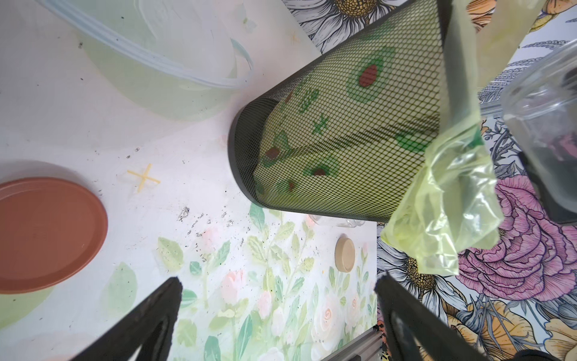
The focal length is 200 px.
fingertips to the copper-orange lid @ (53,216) along approach axis ... 6.8 cm
the copper-orange lid sideways distance from gripper ... 18.3 cm to the left
